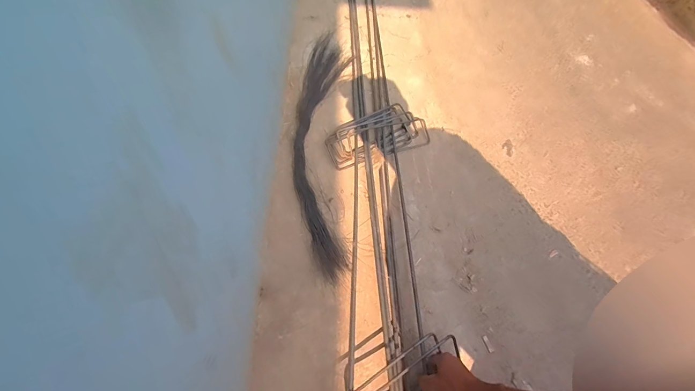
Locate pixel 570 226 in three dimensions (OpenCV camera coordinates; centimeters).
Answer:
(55.0, 7.7, 83.3)

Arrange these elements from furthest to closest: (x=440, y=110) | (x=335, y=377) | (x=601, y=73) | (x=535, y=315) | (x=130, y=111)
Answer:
(x=601, y=73) > (x=440, y=110) > (x=535, y=315) > (x=335, y=377) > (x=130, y=111)

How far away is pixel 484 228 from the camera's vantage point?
822mm

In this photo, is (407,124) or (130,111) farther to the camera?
(407,124)

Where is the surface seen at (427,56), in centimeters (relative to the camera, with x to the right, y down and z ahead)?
(29.0, -50.3, 122.1)

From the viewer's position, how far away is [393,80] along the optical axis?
3.747ft

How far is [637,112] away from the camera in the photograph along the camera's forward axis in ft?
3.60

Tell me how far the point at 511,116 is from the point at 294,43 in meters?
0.77

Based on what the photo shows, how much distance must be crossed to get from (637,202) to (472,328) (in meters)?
0.63

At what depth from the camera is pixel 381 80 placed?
3.742 feet

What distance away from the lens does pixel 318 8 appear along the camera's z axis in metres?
1.39

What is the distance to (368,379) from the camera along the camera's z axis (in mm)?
622

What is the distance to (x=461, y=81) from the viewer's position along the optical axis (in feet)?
3.83

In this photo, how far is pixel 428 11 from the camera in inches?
55.69

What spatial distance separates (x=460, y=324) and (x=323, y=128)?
0.63 m

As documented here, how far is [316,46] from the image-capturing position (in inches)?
47.05

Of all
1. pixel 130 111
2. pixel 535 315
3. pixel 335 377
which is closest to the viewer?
pixel 130 111

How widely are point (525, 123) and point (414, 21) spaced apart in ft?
2.13

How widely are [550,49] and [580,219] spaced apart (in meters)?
0.74

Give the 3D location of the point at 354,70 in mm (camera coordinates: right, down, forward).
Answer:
(25, -431, 1162)

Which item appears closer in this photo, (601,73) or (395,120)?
(395,120)

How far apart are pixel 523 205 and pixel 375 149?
1.348 ft

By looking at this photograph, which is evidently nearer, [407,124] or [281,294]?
[281,294]
